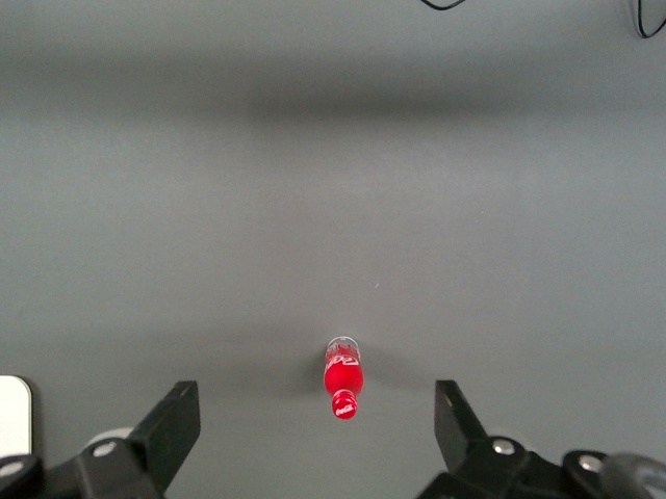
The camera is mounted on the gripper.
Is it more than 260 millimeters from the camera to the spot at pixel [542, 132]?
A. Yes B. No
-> A
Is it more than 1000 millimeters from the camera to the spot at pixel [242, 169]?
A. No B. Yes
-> A
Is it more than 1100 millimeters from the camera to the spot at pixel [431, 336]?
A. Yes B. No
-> B
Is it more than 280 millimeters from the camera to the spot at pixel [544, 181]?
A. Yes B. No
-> A
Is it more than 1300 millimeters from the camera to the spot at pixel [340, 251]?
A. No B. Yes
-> A
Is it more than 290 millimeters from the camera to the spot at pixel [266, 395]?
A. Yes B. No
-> A
